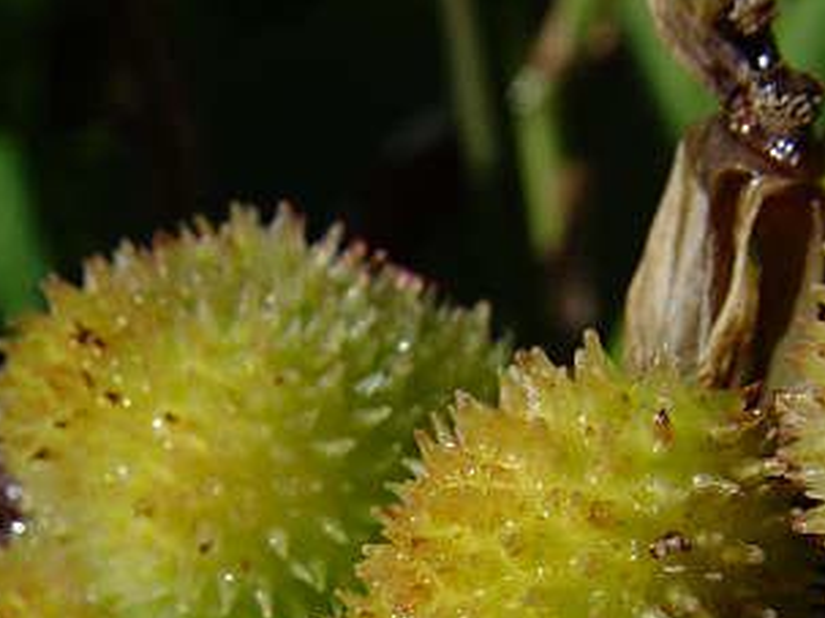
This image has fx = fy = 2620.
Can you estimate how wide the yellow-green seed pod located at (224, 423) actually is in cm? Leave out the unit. 2.3
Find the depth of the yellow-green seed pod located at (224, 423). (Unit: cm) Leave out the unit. 12.1
